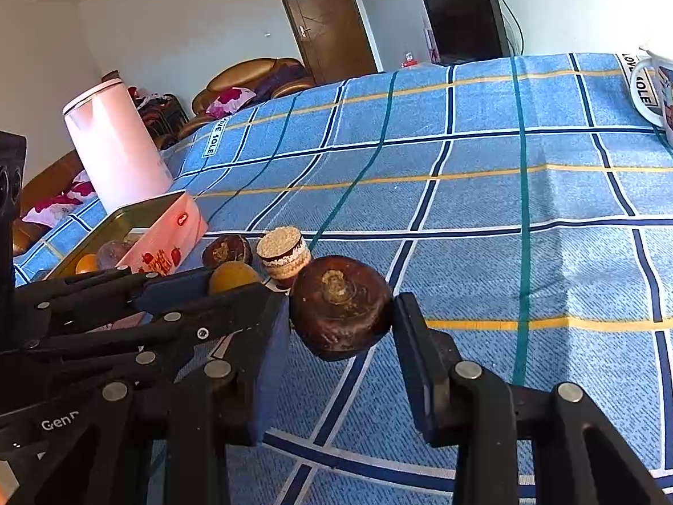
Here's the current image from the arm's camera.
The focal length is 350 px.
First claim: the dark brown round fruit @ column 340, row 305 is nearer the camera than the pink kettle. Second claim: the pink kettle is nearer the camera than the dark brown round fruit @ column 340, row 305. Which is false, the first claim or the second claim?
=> the second claim
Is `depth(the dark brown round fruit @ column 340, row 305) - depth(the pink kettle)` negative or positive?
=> negative
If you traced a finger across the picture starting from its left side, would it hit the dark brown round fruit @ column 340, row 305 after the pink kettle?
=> yes
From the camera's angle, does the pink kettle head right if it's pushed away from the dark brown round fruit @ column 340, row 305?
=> no
